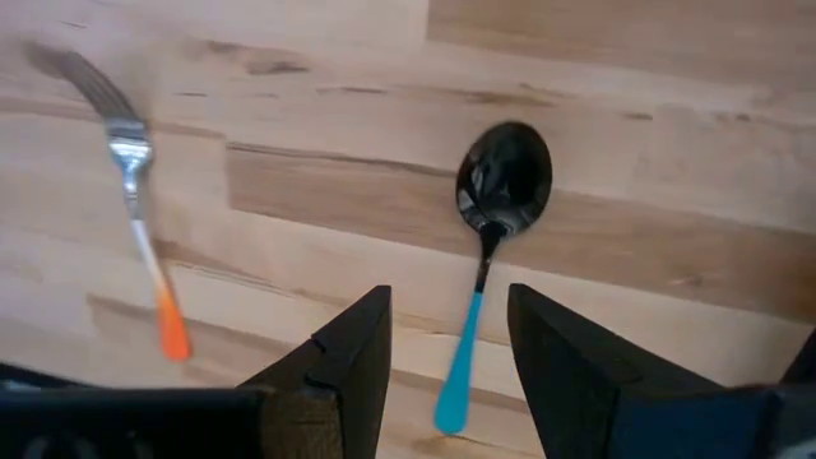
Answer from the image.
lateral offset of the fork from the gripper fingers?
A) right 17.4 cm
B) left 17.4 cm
B) left 17.4 cm
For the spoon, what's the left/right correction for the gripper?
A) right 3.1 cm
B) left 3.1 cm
A) right 3.1 cm
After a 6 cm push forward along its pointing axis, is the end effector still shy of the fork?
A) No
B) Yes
B) Yes
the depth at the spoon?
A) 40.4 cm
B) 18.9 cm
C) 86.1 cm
B) 18.9 cm
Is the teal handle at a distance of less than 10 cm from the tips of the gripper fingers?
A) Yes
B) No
B) No
